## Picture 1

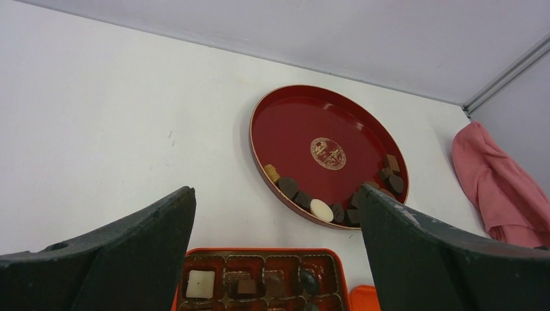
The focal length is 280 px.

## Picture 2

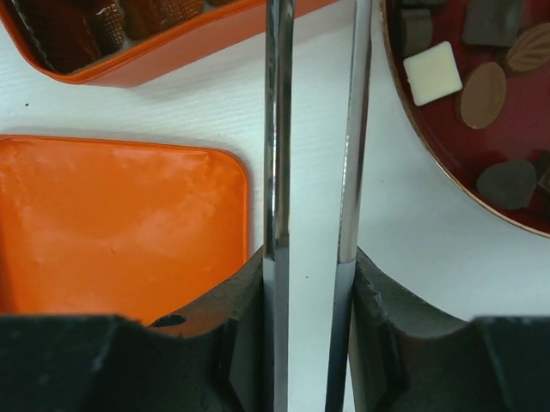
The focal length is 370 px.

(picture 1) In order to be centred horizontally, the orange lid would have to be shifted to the left.
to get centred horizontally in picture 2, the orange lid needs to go right.
